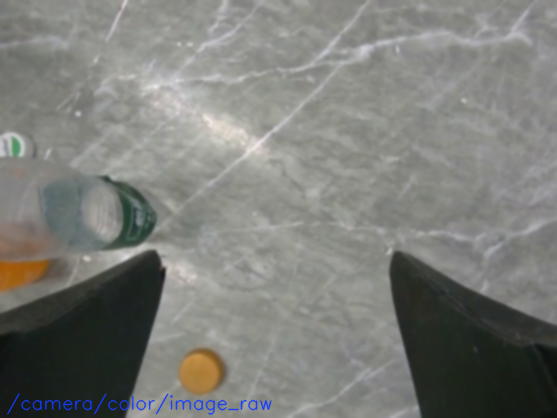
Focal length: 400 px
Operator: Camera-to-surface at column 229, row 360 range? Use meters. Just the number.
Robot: 0.378
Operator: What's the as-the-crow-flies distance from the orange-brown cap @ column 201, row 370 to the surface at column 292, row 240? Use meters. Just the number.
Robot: 0.147
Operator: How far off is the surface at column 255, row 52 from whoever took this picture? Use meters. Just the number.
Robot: 0.381
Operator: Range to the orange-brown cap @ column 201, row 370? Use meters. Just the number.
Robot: 0.370
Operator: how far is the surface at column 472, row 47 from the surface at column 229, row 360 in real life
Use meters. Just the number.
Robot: 0.368
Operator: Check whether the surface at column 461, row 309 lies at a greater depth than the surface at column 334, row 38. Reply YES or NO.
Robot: NO
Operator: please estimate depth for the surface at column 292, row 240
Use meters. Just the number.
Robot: 0.374
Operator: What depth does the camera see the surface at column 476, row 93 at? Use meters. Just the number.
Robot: 0.360
